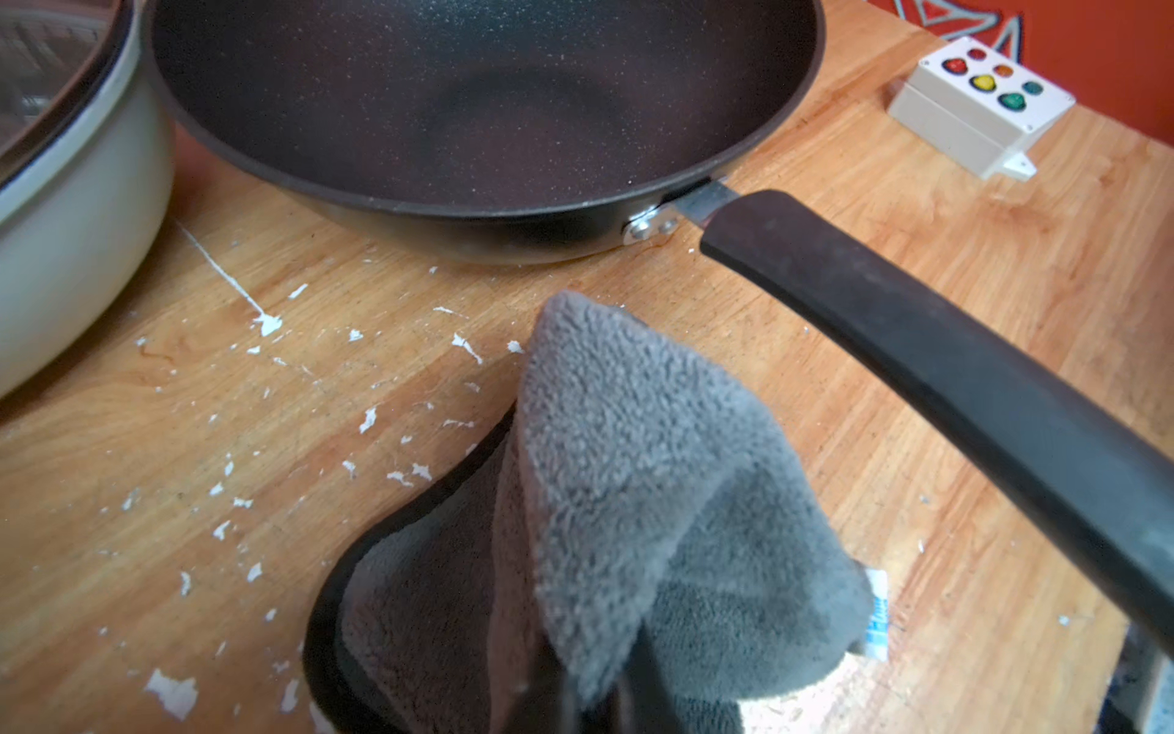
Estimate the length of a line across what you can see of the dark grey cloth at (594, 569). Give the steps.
Physical size ≈ 12.0 cm
Opposite edges: (470, 480), (770, 694)
Apparent size = √((770 - 470)² + (694 - 480)²) = 369 px
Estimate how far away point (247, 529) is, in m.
0.164
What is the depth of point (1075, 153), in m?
0.299
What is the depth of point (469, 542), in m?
0.155
